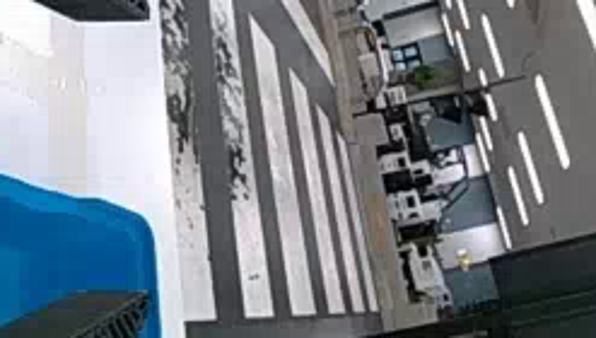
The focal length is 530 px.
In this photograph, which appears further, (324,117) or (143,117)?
(324,117)

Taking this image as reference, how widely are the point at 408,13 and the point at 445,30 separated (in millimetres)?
635

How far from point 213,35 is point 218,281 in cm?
151.3

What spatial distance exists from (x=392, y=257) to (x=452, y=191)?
1.99m

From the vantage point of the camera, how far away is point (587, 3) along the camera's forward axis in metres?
4.24

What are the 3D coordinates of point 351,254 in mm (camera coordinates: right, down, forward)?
(564, 891, 5476)

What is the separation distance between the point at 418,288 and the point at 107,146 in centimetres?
907.5

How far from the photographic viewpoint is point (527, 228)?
7924 millimetres

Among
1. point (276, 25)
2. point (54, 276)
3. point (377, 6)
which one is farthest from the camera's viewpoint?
point (377, 6)

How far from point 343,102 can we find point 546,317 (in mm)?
5950

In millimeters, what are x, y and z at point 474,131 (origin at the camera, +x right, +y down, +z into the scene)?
(2920, -621, 8458)

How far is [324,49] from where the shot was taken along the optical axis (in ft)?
23.62

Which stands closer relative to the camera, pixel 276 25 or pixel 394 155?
pixel 276 25

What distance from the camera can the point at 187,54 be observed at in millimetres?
2720

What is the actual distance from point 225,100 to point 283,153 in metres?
0.98

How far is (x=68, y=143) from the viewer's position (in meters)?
0.50

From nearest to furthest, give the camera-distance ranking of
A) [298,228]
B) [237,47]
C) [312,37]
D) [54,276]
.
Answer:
[54,276], [237,47], [298,228], [312,37]

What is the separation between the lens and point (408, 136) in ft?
28.73

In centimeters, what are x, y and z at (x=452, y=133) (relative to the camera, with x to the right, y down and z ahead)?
(258.3, -58.6, 856.1)

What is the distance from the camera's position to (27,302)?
0.41 m

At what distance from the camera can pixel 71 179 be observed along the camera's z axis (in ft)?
1.61

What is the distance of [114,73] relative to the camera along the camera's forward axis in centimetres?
60.0

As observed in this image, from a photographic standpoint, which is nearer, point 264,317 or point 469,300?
point 264,317
